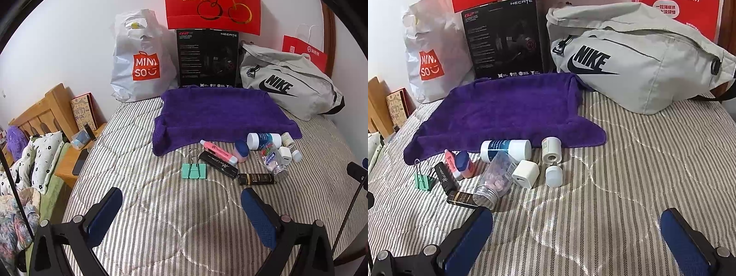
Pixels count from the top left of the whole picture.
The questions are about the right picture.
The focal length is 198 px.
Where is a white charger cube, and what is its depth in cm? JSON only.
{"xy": [525, 174], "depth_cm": 25.2}
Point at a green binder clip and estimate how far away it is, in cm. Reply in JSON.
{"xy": [424, 181], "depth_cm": 26.0}
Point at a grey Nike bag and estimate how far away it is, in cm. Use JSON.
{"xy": [636, 61], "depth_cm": 30.6}
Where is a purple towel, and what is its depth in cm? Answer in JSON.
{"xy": [508, 114], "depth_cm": 38.8}
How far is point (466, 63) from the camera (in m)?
0.466
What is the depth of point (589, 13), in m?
0.345
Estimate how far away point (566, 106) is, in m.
0.391
